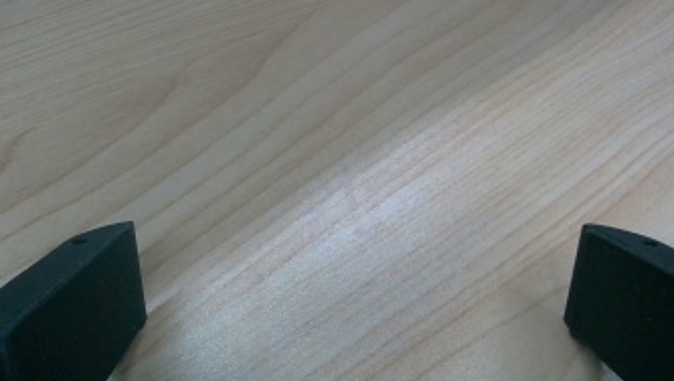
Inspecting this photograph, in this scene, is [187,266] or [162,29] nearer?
[187,266]

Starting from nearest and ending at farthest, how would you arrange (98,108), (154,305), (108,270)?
(108,270) < (154,305) < (98,108)

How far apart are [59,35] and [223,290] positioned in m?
0.132

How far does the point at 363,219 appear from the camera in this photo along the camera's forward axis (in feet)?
0.462

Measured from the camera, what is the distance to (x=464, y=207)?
5.72 inches

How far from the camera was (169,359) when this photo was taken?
0.105m

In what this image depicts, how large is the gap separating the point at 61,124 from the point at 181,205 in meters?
0.058

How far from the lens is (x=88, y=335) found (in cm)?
7.2

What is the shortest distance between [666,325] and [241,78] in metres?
0.147

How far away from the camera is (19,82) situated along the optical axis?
0.530 feet

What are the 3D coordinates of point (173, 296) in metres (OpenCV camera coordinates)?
(-0.047, 0.030, 0.121)

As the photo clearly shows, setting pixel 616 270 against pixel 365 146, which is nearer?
pixel 616 270

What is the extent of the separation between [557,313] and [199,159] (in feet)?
0.395

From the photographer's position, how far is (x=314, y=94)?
0.166 metres

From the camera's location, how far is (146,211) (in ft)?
0.452

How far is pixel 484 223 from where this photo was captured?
0.143 metres

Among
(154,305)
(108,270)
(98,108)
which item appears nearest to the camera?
(108,270)

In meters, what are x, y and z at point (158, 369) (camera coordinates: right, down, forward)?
(-0.042, 0.042, 0.099)

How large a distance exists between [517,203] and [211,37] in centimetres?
13.3

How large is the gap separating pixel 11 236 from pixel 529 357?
6.19 inches

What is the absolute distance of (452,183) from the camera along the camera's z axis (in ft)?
0.491

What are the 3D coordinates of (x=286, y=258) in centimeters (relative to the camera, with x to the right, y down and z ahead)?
(-1.6, 2.1, 13.3)
